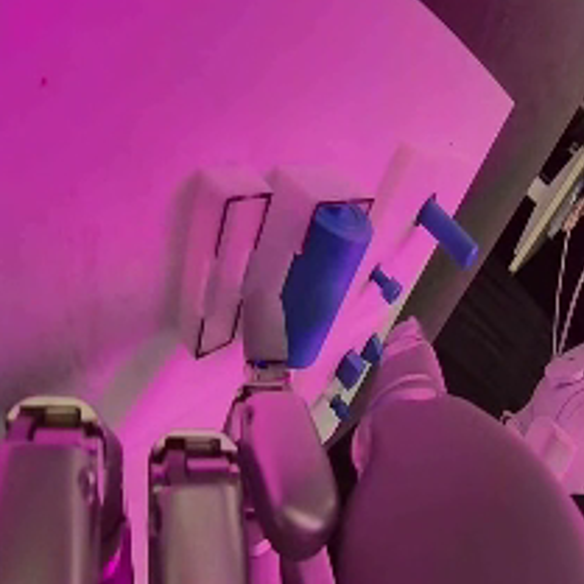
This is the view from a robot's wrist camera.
Estimate the camera's range to pixel column 476, row 205.
approx. 0.38 m
Can you tell how far pixel column 403, row 20 is from the camera?
approx. 0.13 m
depth from camera for pixel column 495, row 174
approx. 0.37 m
